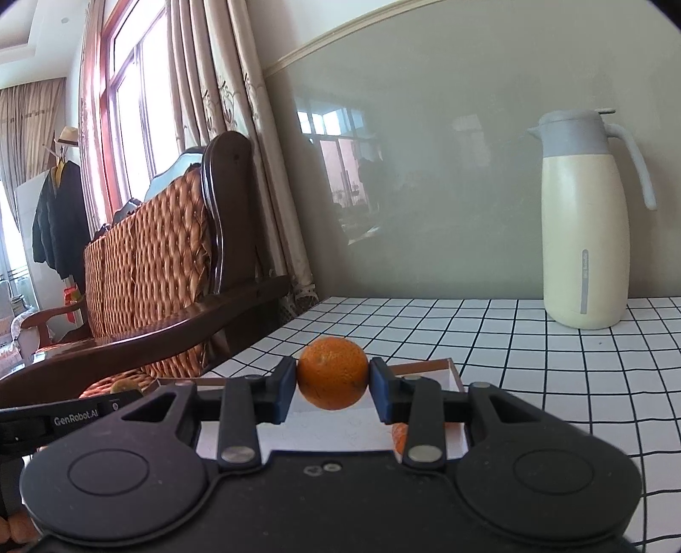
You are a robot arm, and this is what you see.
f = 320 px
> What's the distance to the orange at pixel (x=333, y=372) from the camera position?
5.1 in
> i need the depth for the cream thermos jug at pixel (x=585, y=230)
10.8 in
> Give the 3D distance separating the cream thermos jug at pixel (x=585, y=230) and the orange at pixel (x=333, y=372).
13.4 in
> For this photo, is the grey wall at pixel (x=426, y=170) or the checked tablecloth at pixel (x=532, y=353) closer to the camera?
the checked tablecloth
